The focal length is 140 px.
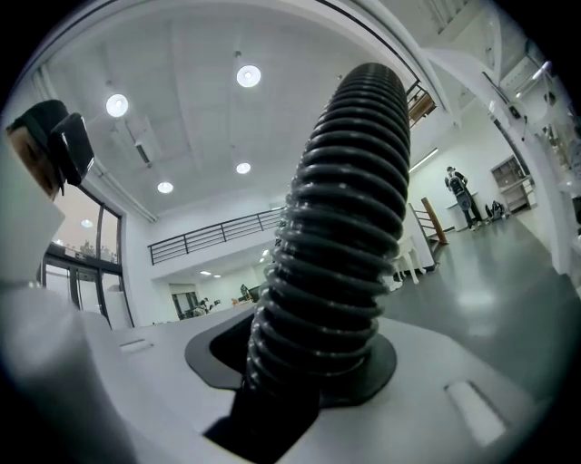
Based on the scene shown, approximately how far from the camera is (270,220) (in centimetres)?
612.7

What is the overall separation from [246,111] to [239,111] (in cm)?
25.4

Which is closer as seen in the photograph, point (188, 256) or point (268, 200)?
point (188, 256)

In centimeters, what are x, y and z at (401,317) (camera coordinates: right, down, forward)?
(143.4, 105.5, 131.2)

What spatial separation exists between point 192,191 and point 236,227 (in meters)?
2.914

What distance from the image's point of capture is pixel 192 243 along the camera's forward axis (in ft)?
15.762

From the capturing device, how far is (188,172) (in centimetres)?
468.3

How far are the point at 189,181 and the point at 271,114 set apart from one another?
444.7 centimetres

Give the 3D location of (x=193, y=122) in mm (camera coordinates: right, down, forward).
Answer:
(-3117, -3674, 3142)

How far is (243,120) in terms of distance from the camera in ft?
12.817

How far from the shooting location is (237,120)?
3778mm

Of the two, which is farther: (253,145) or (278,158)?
(278,158)

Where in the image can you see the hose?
[346, 227]

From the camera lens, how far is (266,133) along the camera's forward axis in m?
4.778

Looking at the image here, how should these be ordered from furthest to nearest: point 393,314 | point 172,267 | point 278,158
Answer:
point 278,158
point 172,267
point 393,314

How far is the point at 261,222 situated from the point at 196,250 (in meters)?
2.936

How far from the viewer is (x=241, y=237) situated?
5.439m

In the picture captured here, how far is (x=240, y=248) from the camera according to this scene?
17.244 feet
